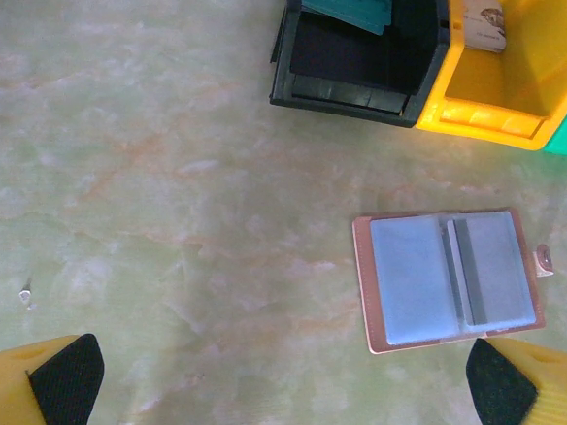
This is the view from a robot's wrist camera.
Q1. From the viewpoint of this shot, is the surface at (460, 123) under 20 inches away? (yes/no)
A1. yes

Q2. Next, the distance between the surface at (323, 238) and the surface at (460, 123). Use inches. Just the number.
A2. 5.8

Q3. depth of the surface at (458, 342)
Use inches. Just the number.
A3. 12.0

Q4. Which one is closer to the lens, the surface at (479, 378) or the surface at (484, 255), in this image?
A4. surface at (479, 378)

